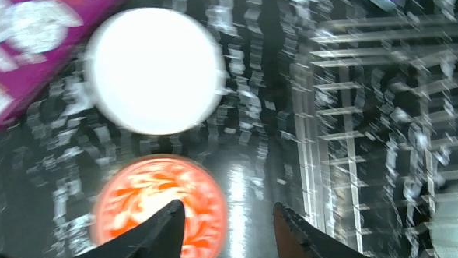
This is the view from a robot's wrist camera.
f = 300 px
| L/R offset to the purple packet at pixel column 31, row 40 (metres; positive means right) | -0.203 |
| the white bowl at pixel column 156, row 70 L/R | left |
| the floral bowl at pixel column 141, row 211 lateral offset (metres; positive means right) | -0.092 |
